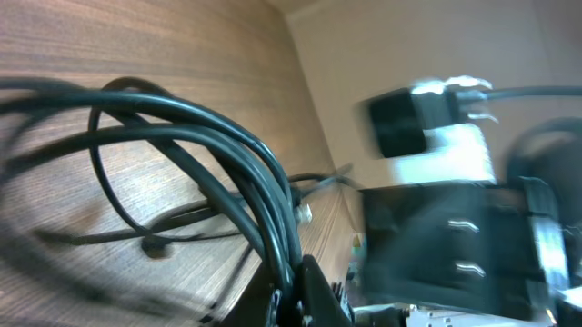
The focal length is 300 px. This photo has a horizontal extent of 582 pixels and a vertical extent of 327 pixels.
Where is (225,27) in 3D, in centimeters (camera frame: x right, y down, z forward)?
(-11.8, -24.3, 52.2)

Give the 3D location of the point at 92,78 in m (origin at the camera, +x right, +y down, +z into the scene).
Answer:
(-0.175, -0.075, 0.256)

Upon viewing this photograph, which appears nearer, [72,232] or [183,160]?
[183,160]

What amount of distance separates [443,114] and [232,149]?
0.132 meters

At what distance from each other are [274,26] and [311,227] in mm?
541

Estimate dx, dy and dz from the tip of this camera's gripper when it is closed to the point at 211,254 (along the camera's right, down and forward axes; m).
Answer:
(-0.090, 0.069, 0.240)

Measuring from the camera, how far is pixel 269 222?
0.079 meters

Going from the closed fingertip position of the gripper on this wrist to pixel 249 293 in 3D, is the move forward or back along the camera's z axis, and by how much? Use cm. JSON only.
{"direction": "back", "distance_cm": 2.9}

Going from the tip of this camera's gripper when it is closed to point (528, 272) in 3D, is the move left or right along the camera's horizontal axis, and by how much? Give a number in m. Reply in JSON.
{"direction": "right", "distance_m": 0.113}

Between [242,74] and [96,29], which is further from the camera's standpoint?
[242,74]

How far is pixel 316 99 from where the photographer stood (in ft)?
3.161

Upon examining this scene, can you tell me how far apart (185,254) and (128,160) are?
4.29 inches

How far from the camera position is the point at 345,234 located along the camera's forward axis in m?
0.890

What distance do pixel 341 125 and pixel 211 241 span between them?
2.299ft

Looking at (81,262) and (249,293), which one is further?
(81,262)

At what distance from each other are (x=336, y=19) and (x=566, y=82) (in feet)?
2.133

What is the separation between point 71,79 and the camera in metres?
0.239

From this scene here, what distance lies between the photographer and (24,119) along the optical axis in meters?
0.201

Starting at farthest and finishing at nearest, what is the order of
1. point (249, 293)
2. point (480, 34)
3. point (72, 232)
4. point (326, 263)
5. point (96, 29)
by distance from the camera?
point (480, 34)
point (326, 263)
point (96, 29)
point (72, 232)
point (249, 293)

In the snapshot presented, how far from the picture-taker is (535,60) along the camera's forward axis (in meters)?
0.788

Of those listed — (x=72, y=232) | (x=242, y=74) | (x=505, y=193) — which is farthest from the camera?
(x=242, y=74)

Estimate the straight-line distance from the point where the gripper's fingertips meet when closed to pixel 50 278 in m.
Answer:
0.187

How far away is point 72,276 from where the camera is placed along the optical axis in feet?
0.663

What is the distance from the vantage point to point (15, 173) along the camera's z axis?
7.42 inches

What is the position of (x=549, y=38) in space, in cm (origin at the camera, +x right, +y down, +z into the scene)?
(68.0, -33.2, 77.0)

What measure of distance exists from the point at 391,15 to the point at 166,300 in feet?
2.967

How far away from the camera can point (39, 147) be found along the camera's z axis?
8.06 inches
